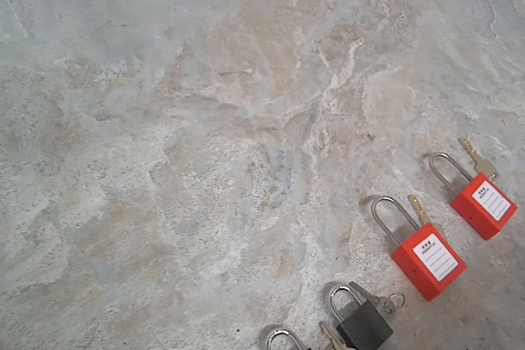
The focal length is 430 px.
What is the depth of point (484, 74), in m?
0.514
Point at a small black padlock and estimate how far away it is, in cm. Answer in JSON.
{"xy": [364, 331], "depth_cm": 30.3}
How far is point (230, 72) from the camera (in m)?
0.402
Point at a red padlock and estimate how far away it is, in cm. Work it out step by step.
Location: (425, 256)
Endpoints: (393, 258), (433, 225)
Span in pixels = √((433 - 393)² + (258 - 225)²) = 52 px
Physical span ≈ 4.3 cm
Depth = focal length · physical span / span in pixels = 430 · 4.3 / 52 = 35.6 cm
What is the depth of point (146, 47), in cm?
38.8
